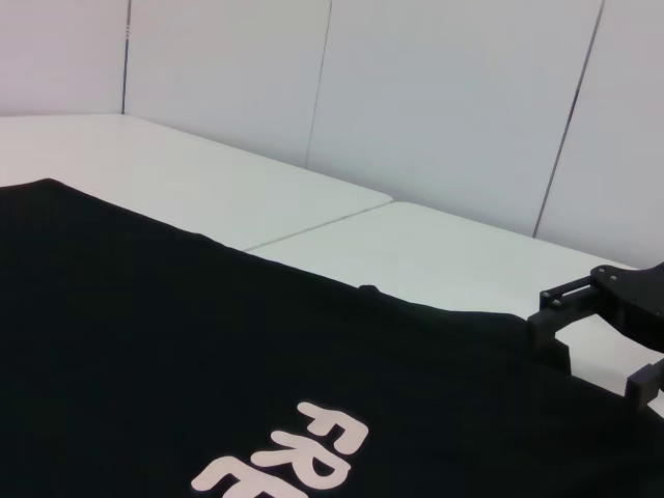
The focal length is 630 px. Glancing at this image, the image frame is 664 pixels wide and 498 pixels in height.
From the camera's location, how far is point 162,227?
24.39 inches

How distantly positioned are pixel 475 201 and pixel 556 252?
0.456ft

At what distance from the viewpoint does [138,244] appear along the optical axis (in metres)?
0.567

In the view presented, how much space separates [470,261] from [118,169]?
1.448 ft

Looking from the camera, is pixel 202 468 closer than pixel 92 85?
Yes

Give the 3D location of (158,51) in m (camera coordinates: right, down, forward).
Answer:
(-0.278, -0.335, 1.062)

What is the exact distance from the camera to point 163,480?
0.295m

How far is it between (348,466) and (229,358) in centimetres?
11.6

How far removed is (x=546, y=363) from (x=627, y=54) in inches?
18.17

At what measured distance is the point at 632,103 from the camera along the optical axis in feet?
2.477

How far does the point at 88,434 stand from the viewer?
0.316 meters

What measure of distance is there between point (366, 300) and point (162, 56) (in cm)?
72.0

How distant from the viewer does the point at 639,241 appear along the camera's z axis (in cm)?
78.3

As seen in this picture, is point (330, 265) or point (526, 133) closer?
point (330, 265)

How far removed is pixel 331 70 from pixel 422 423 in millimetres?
670

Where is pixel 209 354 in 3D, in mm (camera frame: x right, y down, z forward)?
(-74, 66, 405)

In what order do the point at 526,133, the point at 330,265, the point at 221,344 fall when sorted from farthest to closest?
the point at 526,133, the point at 330,265, the point at 221,344

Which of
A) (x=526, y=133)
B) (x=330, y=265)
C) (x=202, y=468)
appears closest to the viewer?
(x=202, y=468)

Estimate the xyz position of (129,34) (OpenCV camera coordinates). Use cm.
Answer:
(-32.9, -36.6, 107.3)

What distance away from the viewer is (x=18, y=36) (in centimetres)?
92.7

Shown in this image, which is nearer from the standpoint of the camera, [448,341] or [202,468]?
[202,468]

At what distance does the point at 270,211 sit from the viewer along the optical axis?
2.421ft

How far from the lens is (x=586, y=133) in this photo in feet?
2.577
